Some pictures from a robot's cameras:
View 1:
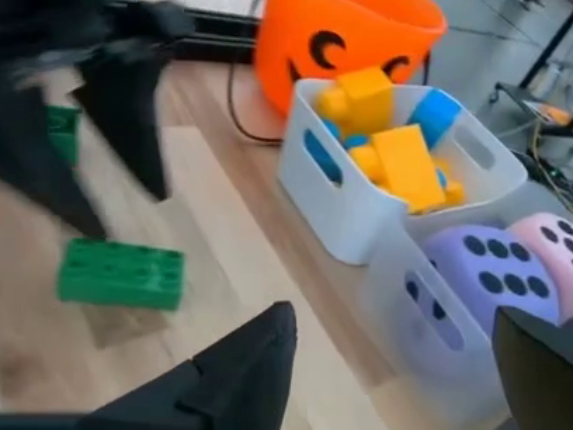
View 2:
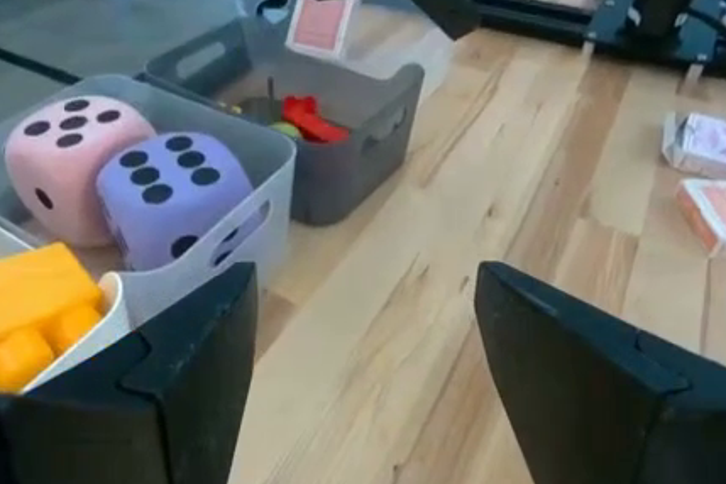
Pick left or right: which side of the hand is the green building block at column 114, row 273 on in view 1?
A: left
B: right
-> A
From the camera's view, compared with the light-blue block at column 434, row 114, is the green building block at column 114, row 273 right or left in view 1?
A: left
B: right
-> A
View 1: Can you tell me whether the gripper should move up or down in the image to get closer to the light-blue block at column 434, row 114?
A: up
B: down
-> A
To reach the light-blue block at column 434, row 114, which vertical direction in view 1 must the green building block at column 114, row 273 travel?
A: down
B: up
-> B
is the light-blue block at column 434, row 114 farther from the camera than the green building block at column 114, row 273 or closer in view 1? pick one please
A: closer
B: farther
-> B
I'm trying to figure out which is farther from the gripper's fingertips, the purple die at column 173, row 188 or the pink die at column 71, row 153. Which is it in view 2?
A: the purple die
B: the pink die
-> B
